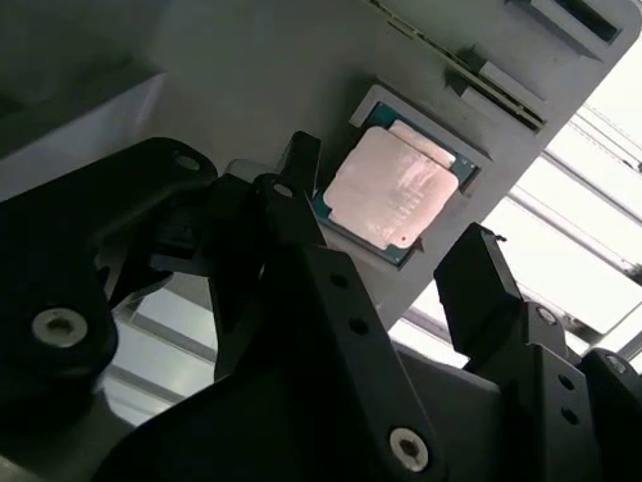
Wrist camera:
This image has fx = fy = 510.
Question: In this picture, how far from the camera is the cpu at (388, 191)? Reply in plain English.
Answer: The depth of the cpu at (388, 191) is 7.8 inches.

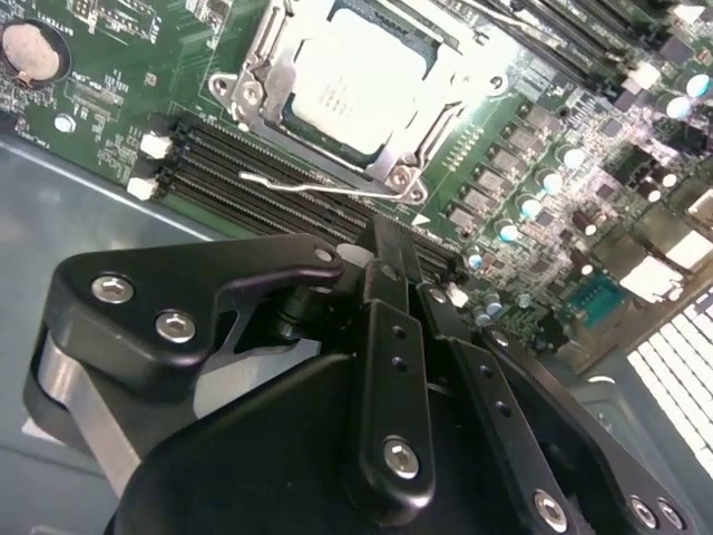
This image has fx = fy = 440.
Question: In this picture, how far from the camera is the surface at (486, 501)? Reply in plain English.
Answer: The depth of the surface at (486, 501) is 2.7 inches.

